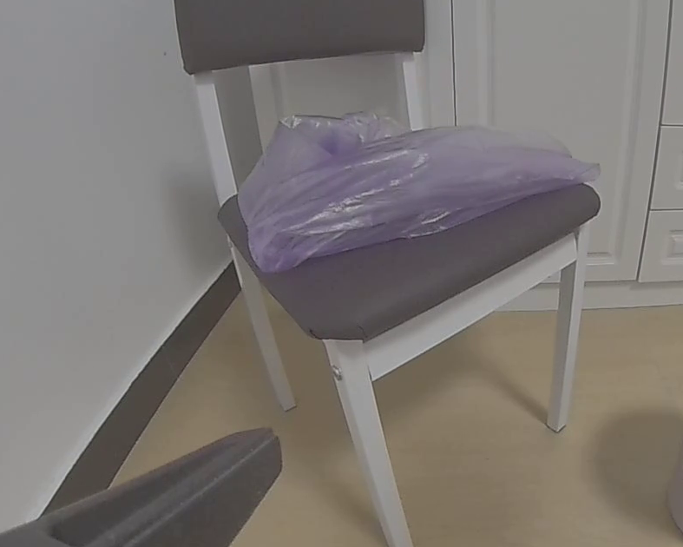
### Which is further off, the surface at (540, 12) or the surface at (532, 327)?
The surface at (532, 327)

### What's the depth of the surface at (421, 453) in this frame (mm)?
723 millimetres

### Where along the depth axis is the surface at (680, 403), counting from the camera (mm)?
646 millimetres

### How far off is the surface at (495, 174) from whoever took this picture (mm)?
420 millimetres

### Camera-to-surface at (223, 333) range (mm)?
1113 millimetres

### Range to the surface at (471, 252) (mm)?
394 millimetres

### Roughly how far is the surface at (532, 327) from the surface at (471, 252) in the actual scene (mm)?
626 millimetres

